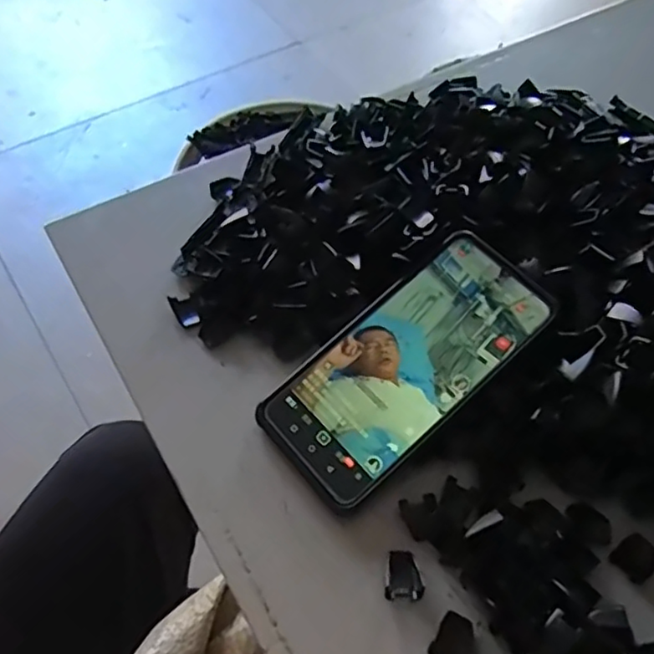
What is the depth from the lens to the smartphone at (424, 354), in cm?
35.0
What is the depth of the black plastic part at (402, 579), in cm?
31.2
